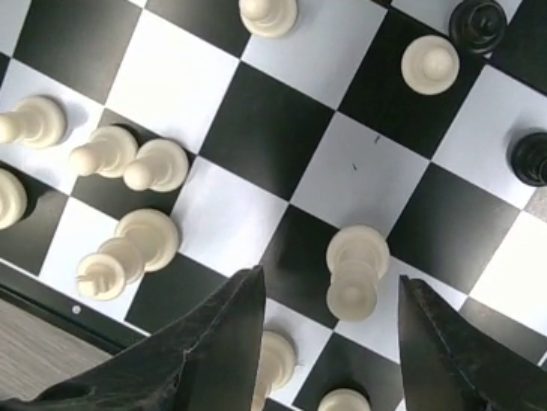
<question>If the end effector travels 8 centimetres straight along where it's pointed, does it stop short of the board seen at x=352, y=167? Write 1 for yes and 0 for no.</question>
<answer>0</answer>
